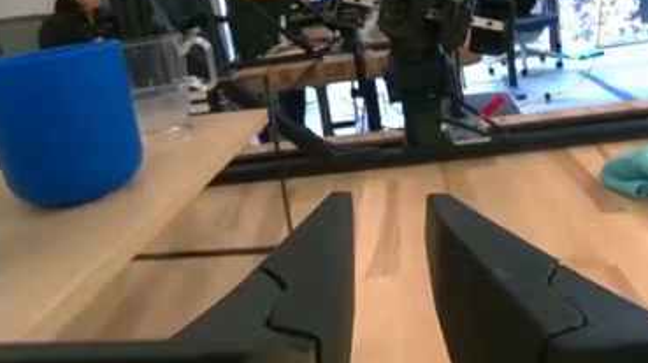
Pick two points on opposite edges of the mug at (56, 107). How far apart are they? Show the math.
Actual size ~ 9.1 cm
Opposite edges: (45, 50), (75, 205)
Size in pixels = sqrt((75 - 45)**2 + (205 - 50)**2) = 158 px
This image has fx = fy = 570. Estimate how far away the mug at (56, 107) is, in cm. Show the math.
Depth = focal length * actual size / size in pixels = 570 * 9.1 / 158 = 32.8 cm
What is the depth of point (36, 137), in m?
0.32
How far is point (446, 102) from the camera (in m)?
0.79
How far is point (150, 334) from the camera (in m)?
0.47
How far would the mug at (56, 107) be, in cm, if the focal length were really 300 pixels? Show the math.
Depth = focal length * actual size / size in pixels = 300 * 9.1 / 158 = 17.3 cm
